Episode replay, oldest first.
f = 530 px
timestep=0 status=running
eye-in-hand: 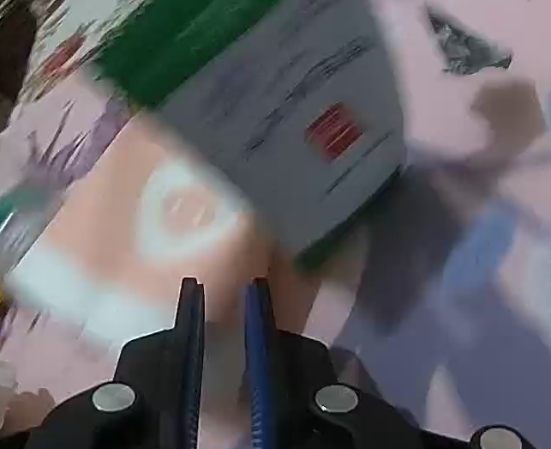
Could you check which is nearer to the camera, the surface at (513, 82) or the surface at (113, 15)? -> surface at (513, 82)
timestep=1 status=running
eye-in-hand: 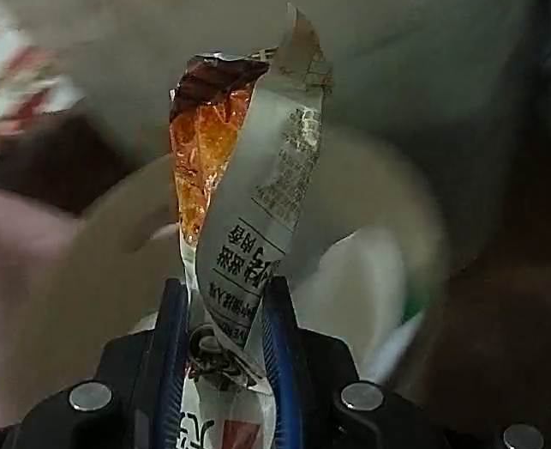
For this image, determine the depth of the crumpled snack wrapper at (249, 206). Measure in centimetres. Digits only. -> 11.5
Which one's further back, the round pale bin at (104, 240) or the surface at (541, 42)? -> surface at (541, 42)
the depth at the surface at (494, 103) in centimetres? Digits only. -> 32.8
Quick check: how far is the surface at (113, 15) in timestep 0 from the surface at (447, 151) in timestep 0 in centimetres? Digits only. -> 66.5
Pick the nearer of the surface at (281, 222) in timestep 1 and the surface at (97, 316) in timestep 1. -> surface at (281, 222) in timestep 1
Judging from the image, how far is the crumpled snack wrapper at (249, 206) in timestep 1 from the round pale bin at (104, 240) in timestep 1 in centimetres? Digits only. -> 21.7
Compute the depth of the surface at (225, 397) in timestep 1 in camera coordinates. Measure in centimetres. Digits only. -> 11.8
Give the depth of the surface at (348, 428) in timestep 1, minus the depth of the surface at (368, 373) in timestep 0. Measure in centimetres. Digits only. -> -5.1
